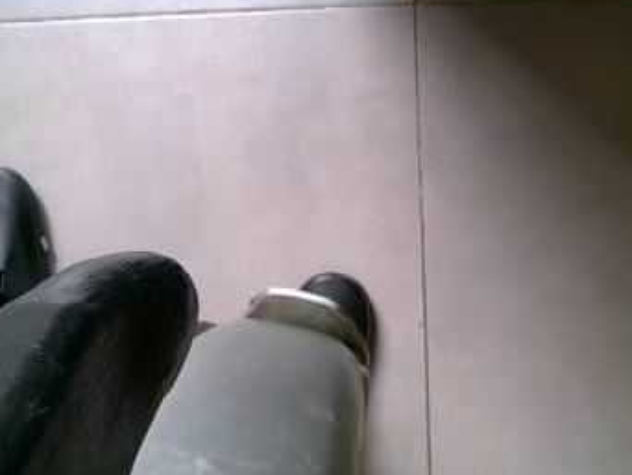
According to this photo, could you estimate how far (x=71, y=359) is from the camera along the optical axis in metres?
0.070

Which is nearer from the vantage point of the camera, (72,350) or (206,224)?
(72,350)

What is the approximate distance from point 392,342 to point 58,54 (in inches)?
15.09

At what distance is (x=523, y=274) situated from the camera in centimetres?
62.0

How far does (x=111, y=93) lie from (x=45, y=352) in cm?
62.0

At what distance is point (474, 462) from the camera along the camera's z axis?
0.634 metres

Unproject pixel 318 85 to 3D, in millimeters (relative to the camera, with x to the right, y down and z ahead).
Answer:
(3, -129, 634)

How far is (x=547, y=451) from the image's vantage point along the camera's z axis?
626 millimetres

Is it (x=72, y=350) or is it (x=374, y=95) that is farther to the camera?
(x=374, y=95)

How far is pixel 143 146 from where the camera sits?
0.653 m

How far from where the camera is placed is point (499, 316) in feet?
2.048

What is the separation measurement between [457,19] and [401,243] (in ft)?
0.636

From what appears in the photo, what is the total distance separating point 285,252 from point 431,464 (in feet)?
0.717

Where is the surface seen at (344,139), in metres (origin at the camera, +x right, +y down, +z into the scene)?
(0.025, -0.083, 0.633)

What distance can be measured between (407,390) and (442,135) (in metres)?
0.217

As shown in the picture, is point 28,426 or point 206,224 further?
point 206,224

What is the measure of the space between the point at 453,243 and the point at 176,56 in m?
0.286

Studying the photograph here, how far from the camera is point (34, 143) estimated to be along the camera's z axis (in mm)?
665

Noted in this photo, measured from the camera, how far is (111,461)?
8.0cm

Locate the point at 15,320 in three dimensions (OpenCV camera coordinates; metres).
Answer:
(-0.029, 0.008, 0.074)

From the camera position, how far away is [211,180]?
647 mm
